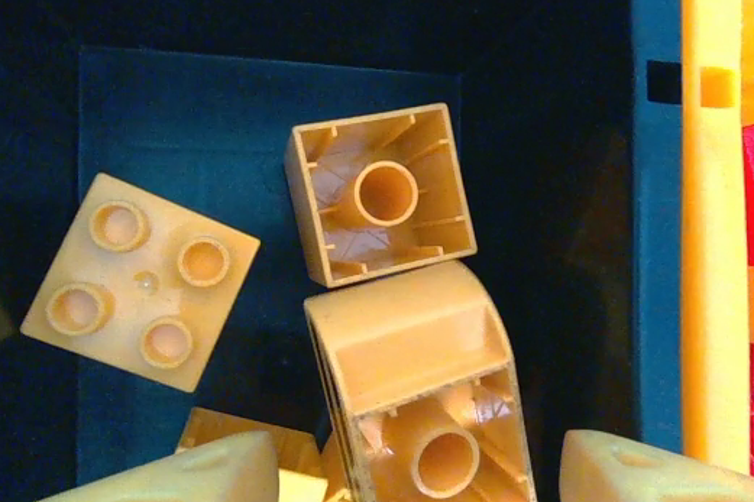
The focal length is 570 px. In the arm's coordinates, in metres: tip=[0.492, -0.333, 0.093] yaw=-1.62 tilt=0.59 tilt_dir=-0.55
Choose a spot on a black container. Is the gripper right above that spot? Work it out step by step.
Black container: pixel (539, 116)
Going straight down, the gripper lands at: (401, 445)
Error right in the picture: about 0.032 m
Error up in the picture: about 0.064 m
Picture right, in the arm's axes = (cos(yaw), sin(yaw)) = (cos(-1.62), sin(-1.62)) = (-0.049, -0.999)
Picture up, in the arm's axes = (-sin(yaw), cos(yaw)) = (0.999, -0.049)
Move = error right * picture right + error up * picture up = 0.032 * (-0.049, -0.999) + 0.064 * (0.999, -0.049) = (0.062, -0.035) m
New position = tip + move = (0.492, -0.333) + (0.062, -0.035) = (0.554, -0.368) m
Length of the move = sqrt(0.062^2 + (-0.035)^2) = 0.071 m
Lined up (within 0.02 m)? 0.071 >= 0.02, so no
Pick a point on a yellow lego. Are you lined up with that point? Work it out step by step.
Yellow lego: pixel (430, 436)
Going straight down, the gripper lands at: (401, 445)
Error right in the picture: about 0.005 m
Error up in the picture: about 0.001 m
Picture right, in the arm's axes = (cos(yaw), sin(yaw)) = (cos(-1.62), sin(-1.62)) = (-0.049, -0.999)
Picture up, in the arm's axes = (-sin(yaw), cos(yaw)) = (0.999, -0.049)
Move = error right * picture right + error up * picture up = 0.005 * (-0.049, -0.999) + 0.001 * (0.999, -0.049) = (0.001, -0.005) m
New position = tip + move = (0.492, -0.333) + (0.001, -0.005) = (0.493, -0.338) m
Length of the move = sqrt(0.001^2 + (-0.005)^2) = 0.005 m
Lined up (within 0.02 m)? 0.005 < 0.02, so yes
